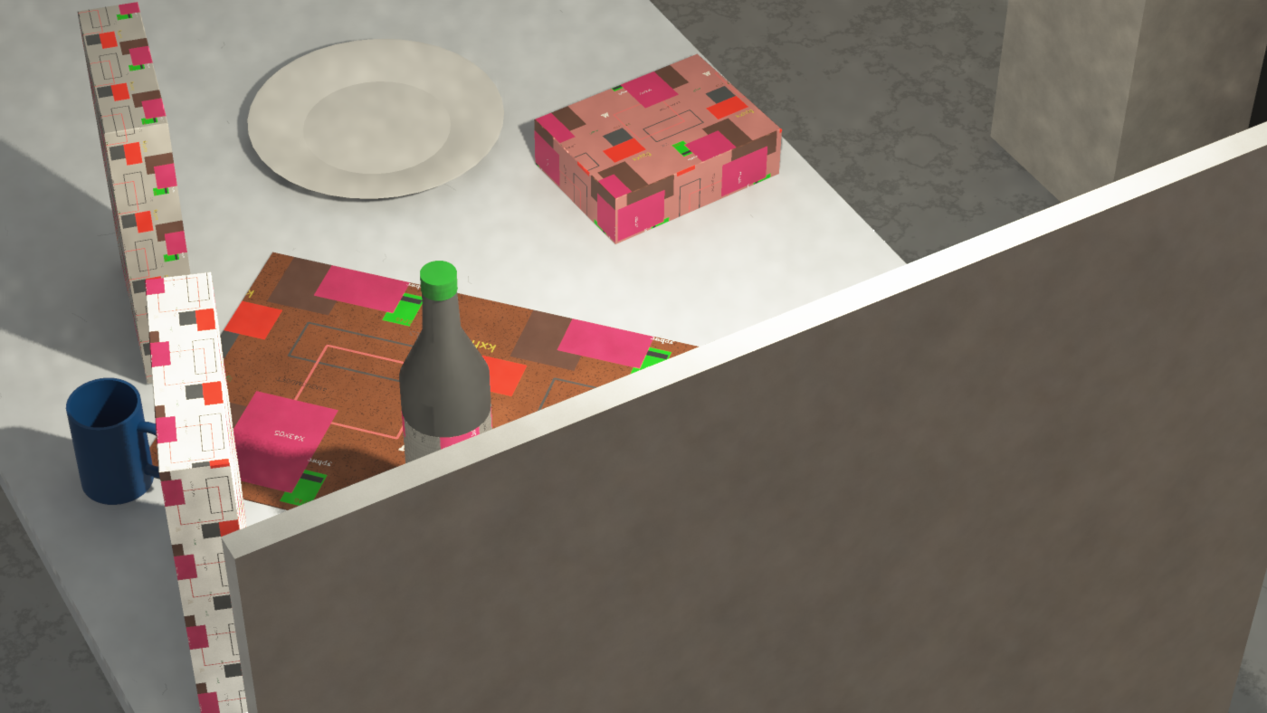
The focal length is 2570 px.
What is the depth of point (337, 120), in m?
2.688
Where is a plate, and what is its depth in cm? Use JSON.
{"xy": [376, 118], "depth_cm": 269.1}
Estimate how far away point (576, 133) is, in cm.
258.8
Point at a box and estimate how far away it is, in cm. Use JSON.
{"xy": [135, 155], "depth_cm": 222.2}
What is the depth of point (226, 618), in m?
2.046
